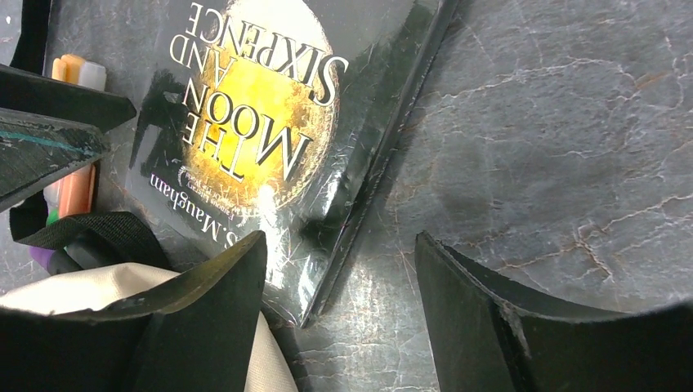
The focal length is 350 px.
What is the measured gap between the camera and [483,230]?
0.465ft

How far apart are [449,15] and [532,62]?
0.037 meters

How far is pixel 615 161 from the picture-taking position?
0.393 feet

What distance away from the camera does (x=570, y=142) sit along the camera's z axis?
0.126m

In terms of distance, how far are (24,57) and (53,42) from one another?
0.025 m

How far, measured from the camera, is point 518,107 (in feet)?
0.434

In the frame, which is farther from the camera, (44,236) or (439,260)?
(44,236)

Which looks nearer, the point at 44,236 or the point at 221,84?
the point at 221,84

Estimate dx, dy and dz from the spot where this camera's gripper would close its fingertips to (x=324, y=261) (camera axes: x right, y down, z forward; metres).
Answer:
(-0.007, 0.012, 0.011)

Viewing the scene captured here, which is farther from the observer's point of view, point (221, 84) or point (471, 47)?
point (221, 84)

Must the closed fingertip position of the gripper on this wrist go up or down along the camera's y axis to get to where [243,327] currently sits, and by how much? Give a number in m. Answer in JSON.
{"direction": "down", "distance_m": 0.023}

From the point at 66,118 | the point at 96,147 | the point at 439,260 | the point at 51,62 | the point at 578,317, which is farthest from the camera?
the point at 51,62

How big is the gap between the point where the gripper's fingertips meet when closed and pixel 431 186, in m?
0.044

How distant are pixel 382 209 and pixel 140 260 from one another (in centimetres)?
17.0

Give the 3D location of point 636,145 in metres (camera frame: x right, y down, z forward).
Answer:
(0.097, -0.017, 0.117)

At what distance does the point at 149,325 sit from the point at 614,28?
156mm

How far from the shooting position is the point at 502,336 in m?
0.065

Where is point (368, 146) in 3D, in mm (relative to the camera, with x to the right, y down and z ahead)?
(9, -21, 143)

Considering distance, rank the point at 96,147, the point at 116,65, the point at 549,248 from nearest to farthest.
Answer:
1. the point at 549,248
2. the point at 96,147
3. the point at 116,65

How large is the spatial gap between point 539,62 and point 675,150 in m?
0.051

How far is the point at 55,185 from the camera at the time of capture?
0.880 feet

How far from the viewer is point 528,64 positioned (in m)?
0.130

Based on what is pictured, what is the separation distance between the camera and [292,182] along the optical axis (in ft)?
0.526

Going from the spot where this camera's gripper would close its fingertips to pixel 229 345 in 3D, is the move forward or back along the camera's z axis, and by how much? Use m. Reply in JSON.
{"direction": "back", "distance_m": 0.054}

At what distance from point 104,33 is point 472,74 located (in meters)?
0.255

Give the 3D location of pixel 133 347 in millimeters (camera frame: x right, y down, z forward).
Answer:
(-32, 23, 53)

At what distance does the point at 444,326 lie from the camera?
10.1 centimetres
